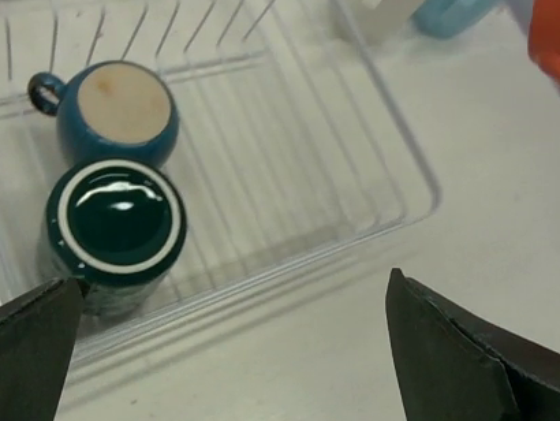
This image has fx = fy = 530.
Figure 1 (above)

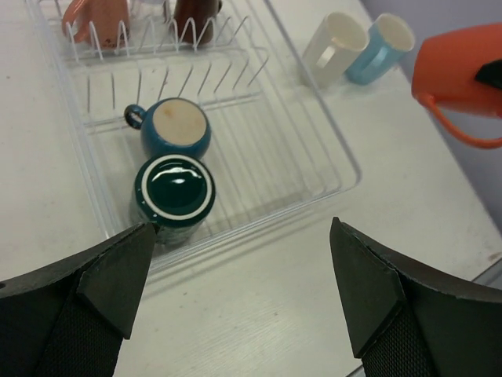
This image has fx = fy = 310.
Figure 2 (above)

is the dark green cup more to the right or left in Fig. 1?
Left.
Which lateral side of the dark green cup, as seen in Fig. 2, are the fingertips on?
Right.
